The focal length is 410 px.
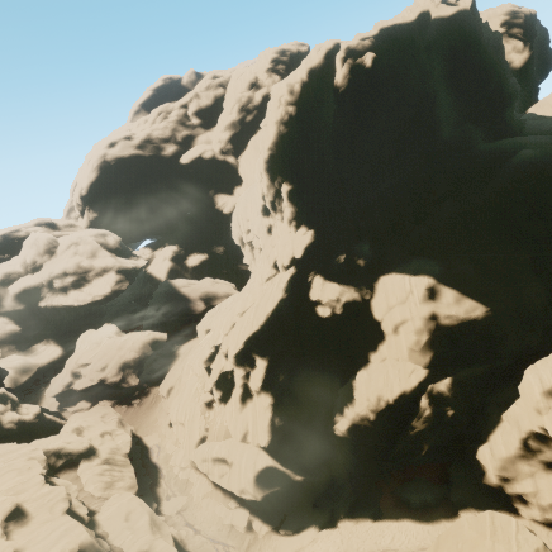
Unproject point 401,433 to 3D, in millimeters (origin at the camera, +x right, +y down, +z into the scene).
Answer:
(10958, 13287, 36723)

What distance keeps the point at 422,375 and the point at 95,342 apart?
59343mm

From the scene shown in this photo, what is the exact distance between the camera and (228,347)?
46711 mm

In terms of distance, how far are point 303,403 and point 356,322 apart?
30.4ft

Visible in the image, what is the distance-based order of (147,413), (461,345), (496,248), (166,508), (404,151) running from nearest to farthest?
(461,345) < (496,248) < (404,151) < (166,508) < (147,413)

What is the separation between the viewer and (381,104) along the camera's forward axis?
128 feet

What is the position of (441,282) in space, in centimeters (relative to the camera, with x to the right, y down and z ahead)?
(1545, 44, 3771)

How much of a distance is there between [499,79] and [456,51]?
7.04 m

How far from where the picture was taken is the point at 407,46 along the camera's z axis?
40193 mm

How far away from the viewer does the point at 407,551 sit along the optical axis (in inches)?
1342

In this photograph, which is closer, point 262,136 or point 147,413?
point 262,136

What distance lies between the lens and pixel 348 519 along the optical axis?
39.0 meters

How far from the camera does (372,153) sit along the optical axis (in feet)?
139

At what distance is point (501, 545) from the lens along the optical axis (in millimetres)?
17329

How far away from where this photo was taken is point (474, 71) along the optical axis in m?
45.3

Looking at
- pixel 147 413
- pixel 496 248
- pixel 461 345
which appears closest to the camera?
pixel 461 345

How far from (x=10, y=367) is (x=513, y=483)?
265ft

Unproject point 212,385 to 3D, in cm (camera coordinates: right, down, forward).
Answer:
(-768, 1296, 5182)

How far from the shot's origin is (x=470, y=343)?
3605 cm

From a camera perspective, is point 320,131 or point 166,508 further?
point 166,508

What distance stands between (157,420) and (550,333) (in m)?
49.3

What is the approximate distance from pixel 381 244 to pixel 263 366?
18.0 meters

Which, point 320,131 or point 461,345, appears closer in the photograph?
point 461,345
